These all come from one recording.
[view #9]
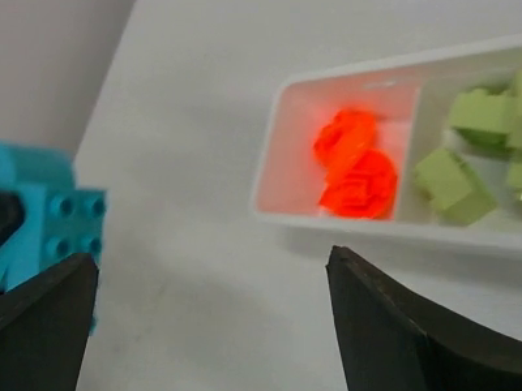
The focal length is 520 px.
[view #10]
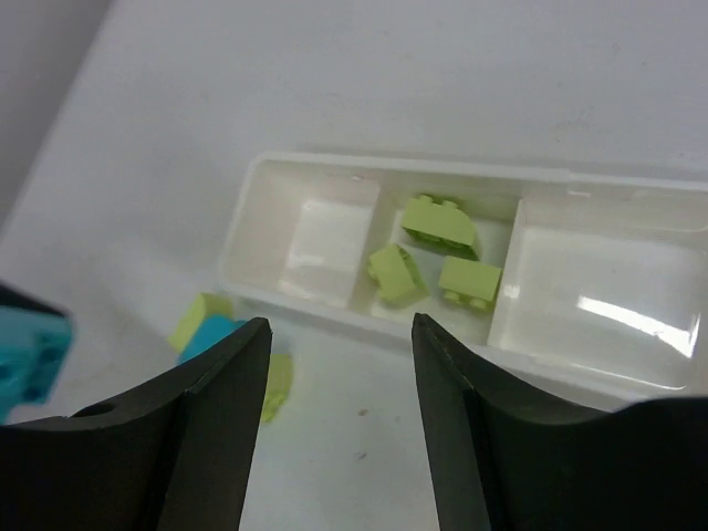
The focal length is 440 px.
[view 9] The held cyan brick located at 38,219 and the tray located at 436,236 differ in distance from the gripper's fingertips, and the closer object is the held cyan brick.
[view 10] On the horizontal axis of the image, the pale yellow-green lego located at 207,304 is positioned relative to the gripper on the left.
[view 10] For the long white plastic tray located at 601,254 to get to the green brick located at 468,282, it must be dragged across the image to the left.
